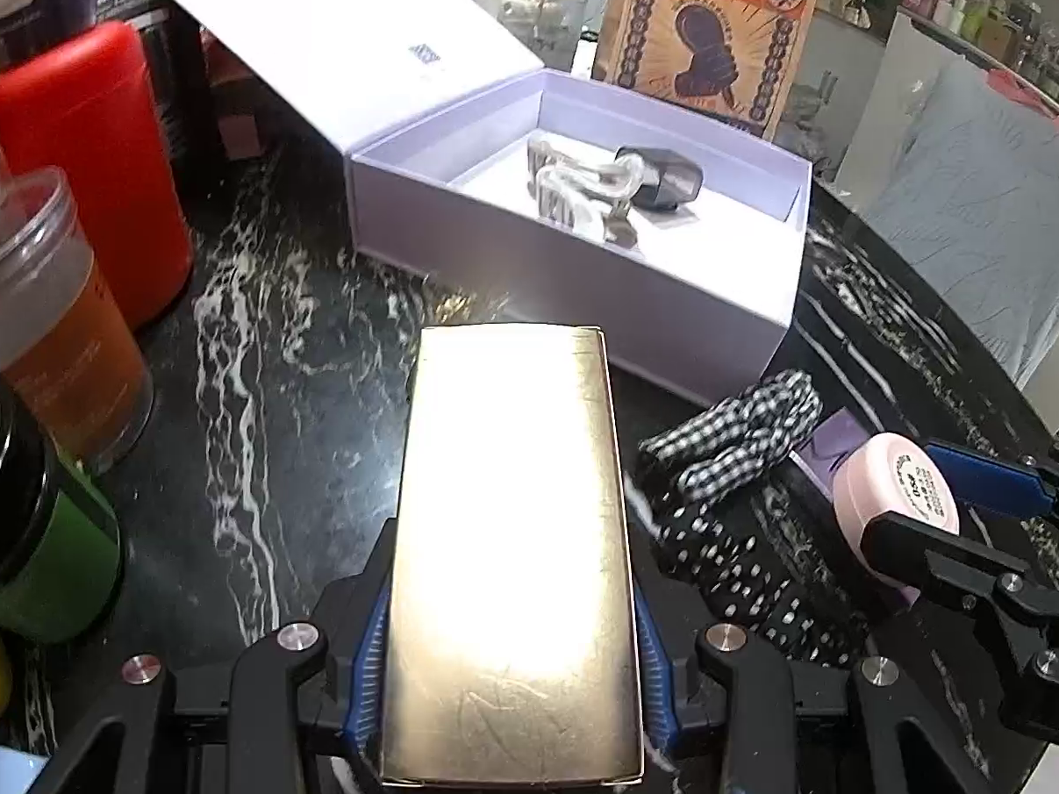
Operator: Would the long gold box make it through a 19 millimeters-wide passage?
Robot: No.
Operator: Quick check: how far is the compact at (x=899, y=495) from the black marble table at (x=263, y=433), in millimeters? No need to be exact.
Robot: 228 millimeters.
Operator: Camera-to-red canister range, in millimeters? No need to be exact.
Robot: 161 millimeters.
